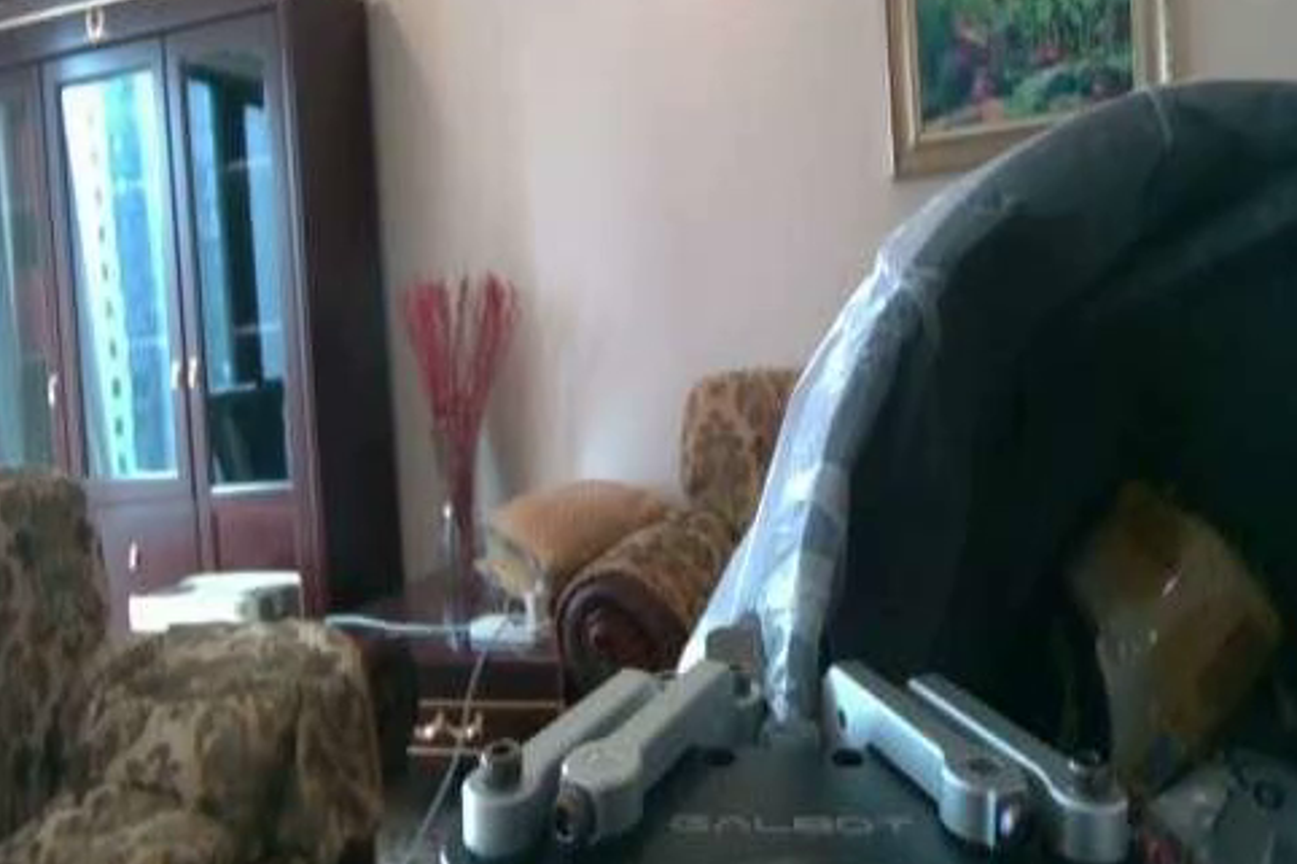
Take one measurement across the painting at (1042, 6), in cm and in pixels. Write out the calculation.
True size ≈ 77.3 cm
Edge pixels: (889, 14), (1166, 1)
Apparent size = √((1166 − 889)² + (14 − 1)²) = 277 px
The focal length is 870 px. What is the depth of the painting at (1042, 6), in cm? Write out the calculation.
Distance = focal length × true size ÷ apparent size = 870 × 77.3 ÷ 277 = 242.8 cm
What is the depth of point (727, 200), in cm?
279.7
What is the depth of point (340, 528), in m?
2.813
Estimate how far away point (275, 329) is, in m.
2.781
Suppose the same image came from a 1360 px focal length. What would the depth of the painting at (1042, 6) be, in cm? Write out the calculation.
Distance = focal length × true size ÷ apparent size = 1360 × 77.3 ÷ 277 = 379.5 cm
